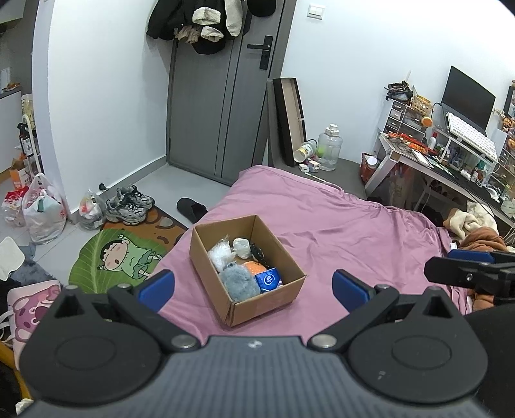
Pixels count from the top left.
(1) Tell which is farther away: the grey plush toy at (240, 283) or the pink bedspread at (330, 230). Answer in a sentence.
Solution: That would be the pink bedspread.
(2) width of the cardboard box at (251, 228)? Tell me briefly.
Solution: Something like 18.3cm.
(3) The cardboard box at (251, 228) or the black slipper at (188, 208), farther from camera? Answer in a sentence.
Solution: The more distant is the black slipper.
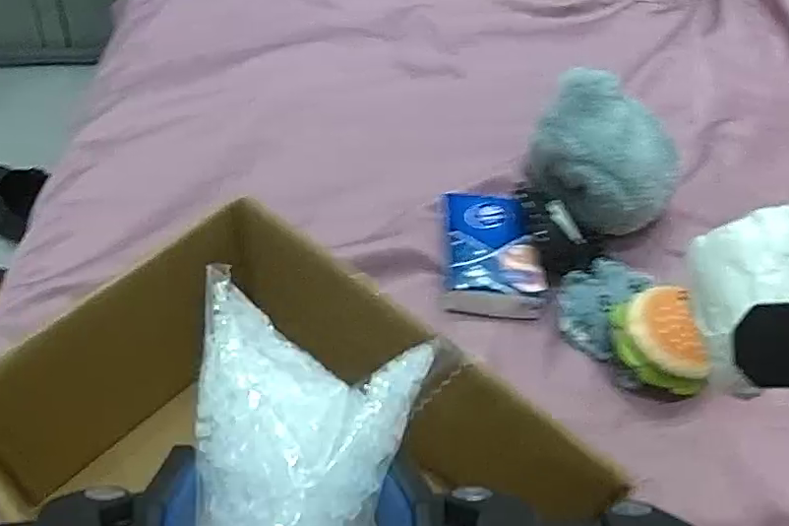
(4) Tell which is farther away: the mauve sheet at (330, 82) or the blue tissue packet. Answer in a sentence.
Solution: That would be the mauve sheet.
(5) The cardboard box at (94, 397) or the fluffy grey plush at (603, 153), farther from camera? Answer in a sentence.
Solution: The more distant is the fluffy grey plush.
